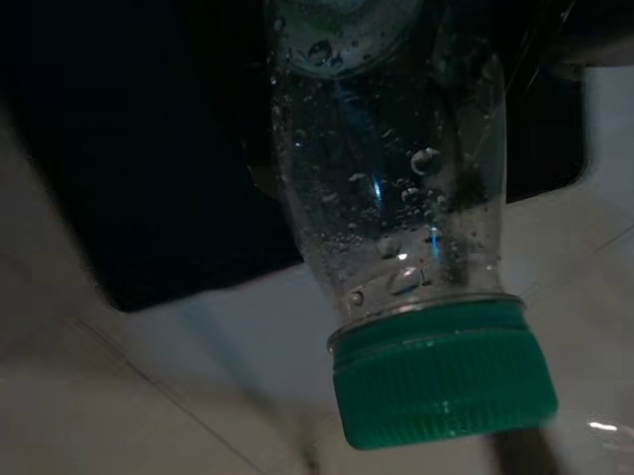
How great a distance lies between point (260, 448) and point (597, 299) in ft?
2.75

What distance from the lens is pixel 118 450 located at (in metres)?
0.90

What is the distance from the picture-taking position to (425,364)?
0.08 meters

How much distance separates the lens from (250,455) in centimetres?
92.9

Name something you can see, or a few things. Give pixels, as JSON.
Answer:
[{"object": "bottle", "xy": [385, 198]}]

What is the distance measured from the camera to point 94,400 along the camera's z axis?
86.2cm

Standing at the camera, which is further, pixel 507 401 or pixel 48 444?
pixel 48 444

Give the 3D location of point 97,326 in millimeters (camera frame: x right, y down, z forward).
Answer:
(-458, 172, 817)

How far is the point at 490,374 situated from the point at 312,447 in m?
0.97

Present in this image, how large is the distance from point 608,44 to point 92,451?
3.690 ft

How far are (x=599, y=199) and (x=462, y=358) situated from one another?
905 millimetres

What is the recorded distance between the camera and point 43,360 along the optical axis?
0.83 m

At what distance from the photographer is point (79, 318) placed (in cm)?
81.2

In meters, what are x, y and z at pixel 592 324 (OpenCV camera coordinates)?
(0.618, 0.183, 0.886)

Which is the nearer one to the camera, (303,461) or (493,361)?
(493,361)

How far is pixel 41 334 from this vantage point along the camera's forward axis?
821 millimetres

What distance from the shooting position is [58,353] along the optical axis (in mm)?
831

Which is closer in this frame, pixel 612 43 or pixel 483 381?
pixel 483 381
